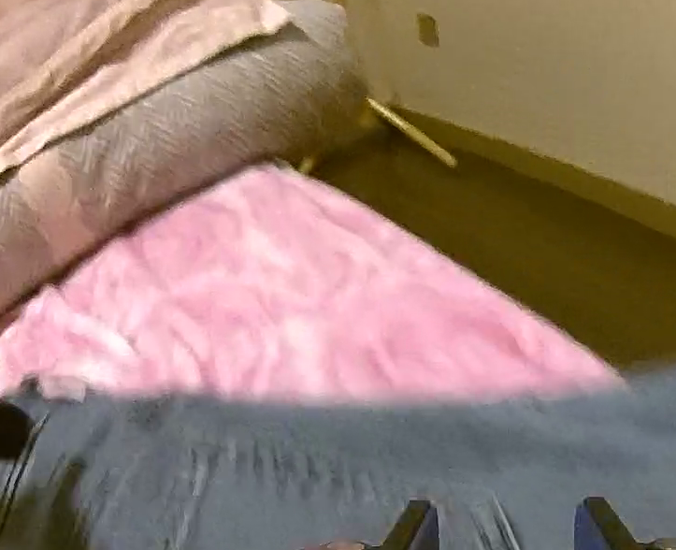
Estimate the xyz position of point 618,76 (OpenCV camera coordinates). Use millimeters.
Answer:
(496, -376, 1172)

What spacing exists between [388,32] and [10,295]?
1450 millimetres

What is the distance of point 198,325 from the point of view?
1.247 ft

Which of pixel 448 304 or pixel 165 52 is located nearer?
pixel 448 304

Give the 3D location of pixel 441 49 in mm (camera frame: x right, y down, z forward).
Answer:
(226, -537, 1584)

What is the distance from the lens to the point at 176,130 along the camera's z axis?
1.682 ft

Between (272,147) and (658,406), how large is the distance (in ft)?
1.325

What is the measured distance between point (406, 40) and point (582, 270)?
0.824 meters

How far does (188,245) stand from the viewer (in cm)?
46.9

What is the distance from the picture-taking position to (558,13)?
1230 millimetres

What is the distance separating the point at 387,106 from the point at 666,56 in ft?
2.967

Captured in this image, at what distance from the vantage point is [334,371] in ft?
1.011

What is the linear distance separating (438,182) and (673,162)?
22.67 inches

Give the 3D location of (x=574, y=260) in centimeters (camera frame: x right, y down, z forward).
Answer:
(42.1, -3.0, 120.3)

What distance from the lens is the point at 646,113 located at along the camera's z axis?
115.3 centimetres

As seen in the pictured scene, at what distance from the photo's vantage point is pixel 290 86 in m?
0.548

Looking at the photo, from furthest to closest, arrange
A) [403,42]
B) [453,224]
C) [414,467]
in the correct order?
[403,42], [453,224], [414,467]

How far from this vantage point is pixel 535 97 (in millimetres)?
1394

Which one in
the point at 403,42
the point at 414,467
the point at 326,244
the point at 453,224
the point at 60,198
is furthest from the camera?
the point at 403,42

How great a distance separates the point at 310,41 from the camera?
55.8cm

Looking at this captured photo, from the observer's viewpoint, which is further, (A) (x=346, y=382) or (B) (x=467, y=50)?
(B) (x=467, y=50)

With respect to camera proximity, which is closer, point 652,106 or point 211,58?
point 211,58

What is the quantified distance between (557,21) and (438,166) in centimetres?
49.2
